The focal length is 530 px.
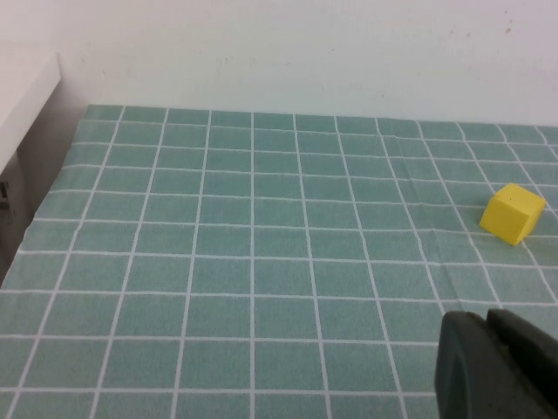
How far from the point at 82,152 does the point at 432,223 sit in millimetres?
348

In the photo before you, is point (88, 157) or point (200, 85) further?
point (200, 85)

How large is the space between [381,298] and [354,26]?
1.033ft

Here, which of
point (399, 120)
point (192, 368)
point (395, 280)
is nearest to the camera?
point (192, 368)

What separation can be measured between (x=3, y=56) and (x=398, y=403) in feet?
1.63

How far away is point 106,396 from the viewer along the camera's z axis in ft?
1.07

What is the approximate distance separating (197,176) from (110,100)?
176mm

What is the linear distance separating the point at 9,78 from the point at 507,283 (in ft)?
1.59

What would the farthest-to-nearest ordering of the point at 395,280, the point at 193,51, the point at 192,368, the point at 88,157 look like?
1. the point at 193,51
2. the point at 88,157
3. the point at 395,280
4. the point at 192,368

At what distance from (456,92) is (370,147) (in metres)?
0.14

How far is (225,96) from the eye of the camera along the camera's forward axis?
2.030 ft

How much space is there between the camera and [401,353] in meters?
0.37

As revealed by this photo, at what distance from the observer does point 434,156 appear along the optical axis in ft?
1.93

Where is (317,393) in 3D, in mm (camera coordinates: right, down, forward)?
(23, 113, 342)

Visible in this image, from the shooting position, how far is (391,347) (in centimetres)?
37.5

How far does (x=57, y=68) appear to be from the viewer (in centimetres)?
57.9

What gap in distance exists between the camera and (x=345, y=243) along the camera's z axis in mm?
458

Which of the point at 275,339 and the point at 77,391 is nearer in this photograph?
the point at 77,391

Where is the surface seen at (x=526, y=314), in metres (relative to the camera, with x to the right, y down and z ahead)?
(0.188, 0.075, 0.411)

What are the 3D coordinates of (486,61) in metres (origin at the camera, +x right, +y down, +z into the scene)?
(0.234, -0.178, 0.613)

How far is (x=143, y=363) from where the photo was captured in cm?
34.8

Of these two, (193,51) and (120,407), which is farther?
(193,51)

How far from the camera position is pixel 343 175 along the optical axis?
542 millimetres
